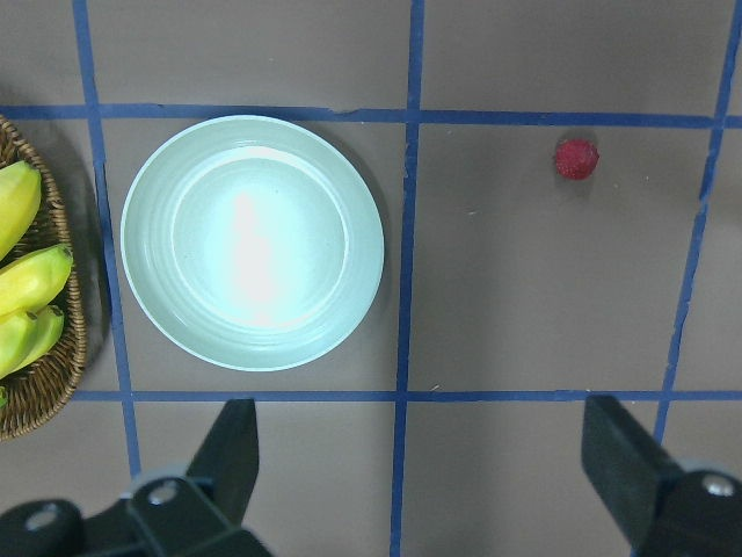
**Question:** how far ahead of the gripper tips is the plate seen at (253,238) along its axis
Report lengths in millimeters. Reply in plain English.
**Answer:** The forward offset of the plate from the gripper's fingertips along the gripper's axis is 270 mm.

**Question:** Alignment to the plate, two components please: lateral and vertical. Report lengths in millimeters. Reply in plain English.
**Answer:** The in-plane displacement between the gripper axis and the plate amounts to 117 mm to the left and 13 mm up.

